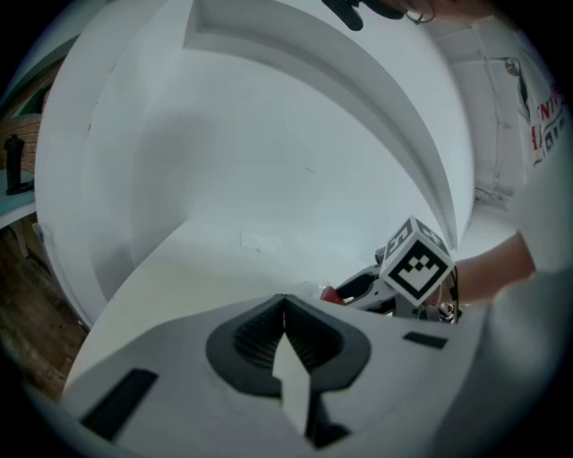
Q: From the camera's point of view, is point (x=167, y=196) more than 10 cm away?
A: yes
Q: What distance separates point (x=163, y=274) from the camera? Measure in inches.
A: Maybe 6.8 in.
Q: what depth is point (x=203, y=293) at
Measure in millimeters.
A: About 185 mm from the camera.
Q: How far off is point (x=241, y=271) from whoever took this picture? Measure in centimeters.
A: About 27.3 cm.
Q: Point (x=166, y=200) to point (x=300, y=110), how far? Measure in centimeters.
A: It's about 51.7 cm.
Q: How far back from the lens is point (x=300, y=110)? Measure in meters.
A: Depth: 0.358 m.
